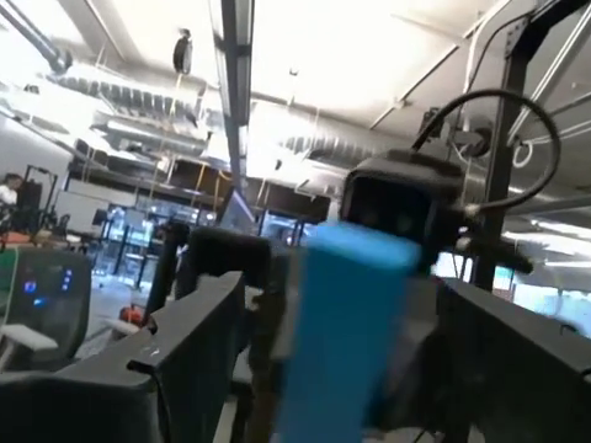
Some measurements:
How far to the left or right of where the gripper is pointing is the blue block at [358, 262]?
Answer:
From here, 1 millimeter to the right.
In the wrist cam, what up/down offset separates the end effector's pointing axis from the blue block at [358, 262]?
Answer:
Around 15 millimeters up, I think.
